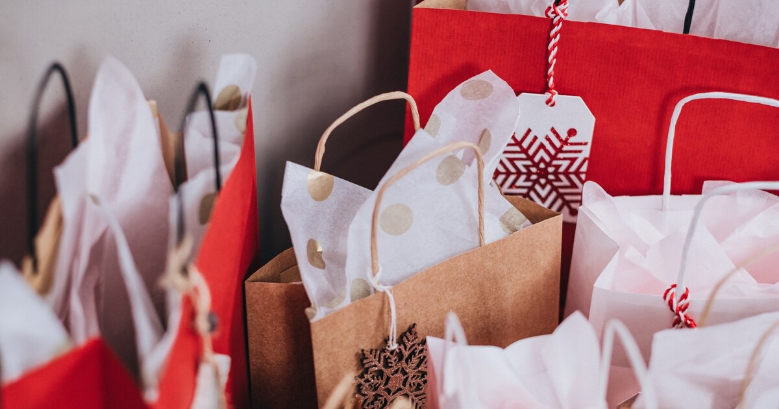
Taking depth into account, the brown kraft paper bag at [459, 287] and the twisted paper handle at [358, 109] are 15.9 cm apart.
